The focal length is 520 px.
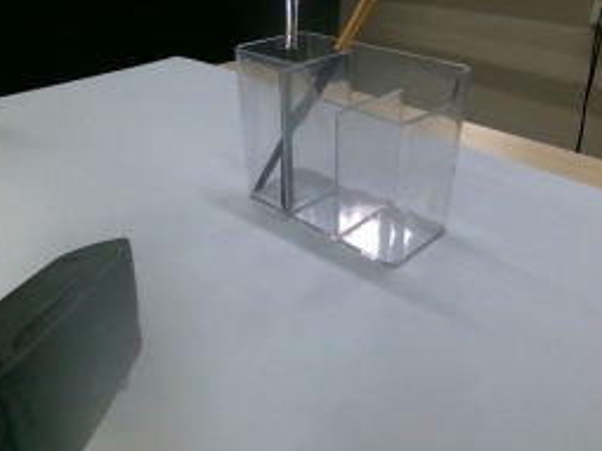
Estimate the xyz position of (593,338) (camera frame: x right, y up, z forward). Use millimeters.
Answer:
(137, -53, 231)

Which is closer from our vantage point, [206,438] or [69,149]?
[206,438]

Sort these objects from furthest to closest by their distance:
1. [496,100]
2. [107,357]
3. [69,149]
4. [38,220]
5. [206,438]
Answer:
[496,100] → [69,149] → [38,220] → [206,438] → [107,357]

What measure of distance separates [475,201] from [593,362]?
144 millimetres

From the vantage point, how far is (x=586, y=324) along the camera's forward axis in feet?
0.78

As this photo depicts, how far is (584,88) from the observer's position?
131.5 cm

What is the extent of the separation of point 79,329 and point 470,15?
5.243ft

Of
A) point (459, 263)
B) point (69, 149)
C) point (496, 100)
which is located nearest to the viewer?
point (459, 263)

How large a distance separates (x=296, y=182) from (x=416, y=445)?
0.17 meters

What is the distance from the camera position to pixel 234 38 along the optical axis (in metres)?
1.42

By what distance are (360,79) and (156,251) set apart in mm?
159

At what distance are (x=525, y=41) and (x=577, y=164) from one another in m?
1.11

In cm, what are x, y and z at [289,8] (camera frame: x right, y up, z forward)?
(-0.7, 13.9, 32.7)

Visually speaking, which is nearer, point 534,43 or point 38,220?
point 38,220

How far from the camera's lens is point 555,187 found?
13.91 inches

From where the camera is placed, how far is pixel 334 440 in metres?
0.19

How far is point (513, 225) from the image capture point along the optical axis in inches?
12.37

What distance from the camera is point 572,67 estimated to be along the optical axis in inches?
51.69

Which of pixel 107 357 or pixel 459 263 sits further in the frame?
pixel 459 263

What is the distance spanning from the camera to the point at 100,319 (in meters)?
0.07

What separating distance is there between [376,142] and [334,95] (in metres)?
0.08

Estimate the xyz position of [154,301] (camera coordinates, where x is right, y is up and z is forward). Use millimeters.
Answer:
(-74, -38, 266)

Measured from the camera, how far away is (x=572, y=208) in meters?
0.33
